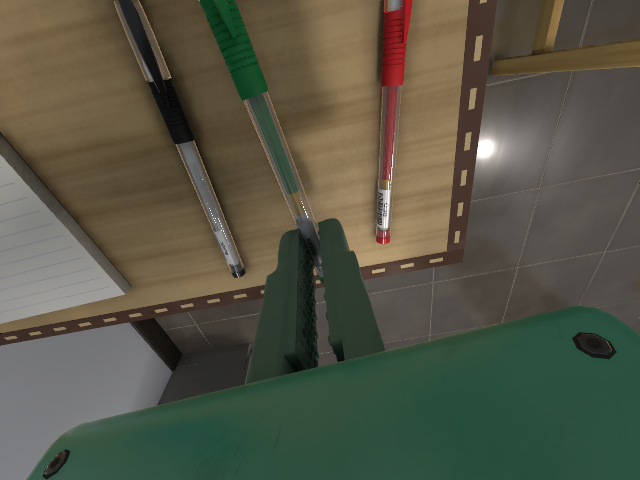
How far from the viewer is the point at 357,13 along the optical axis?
0.377 feet

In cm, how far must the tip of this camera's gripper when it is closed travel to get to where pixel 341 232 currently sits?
3.7

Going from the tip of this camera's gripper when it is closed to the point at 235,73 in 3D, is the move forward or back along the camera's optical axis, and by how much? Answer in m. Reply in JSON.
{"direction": "back", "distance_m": 0.062}

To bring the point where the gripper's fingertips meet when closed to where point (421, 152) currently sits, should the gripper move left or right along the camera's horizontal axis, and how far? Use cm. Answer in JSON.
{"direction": "right", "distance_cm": 6.3}

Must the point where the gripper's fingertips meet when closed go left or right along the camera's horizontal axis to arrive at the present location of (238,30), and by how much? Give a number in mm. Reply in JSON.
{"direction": "left", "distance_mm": 22}

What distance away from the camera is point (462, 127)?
142 mm

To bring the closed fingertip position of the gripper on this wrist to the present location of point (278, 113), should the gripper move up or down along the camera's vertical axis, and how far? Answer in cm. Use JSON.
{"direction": "up", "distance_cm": 6.0}

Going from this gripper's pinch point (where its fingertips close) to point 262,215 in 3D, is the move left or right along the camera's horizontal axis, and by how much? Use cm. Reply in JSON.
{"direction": "left", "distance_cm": 3.4}

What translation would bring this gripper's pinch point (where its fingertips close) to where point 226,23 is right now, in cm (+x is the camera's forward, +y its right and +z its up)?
(-7.1, -2.4, 5.7)

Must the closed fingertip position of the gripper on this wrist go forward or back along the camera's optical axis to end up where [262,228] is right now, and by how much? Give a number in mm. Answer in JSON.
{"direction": "forward", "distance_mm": 23}

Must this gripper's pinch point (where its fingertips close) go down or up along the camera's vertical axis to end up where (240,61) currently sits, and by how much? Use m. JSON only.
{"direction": "up", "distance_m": 0.050}

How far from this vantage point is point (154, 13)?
0.365 ft

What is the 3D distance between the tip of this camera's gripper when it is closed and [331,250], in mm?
48

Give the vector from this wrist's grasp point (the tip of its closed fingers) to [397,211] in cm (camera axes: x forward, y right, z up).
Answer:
(2.2, 5.5, 1.1)

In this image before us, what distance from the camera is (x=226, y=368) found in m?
1.275

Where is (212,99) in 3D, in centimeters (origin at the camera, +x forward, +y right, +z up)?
(12.9, -5.5, 7.2)

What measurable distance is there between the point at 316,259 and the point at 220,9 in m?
0.097

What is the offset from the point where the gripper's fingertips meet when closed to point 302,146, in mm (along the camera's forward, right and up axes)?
(-3, -7, 46)
